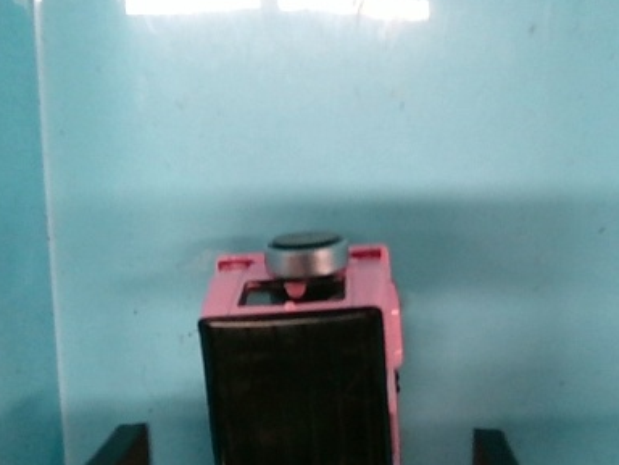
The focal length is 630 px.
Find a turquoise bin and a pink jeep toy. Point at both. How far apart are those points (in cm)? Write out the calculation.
Turquoise bin: pixel (558, 67), depth: about 19.0 cm
Pink jeep toy: pixel (300, 335), depth: about 14.3 cm
Offset in the image plane: about 10.4 cm
Depth offset = 19.0 - 14.3 = 4.7 cm
Distance = sqrt(offset in the image plane^2 + depth offset^2) = sqrt(10.4^2 + 4.7^2) = 11.4 cm
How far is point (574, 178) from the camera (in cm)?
19.5
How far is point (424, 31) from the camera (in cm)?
18.7
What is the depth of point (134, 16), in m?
0.183
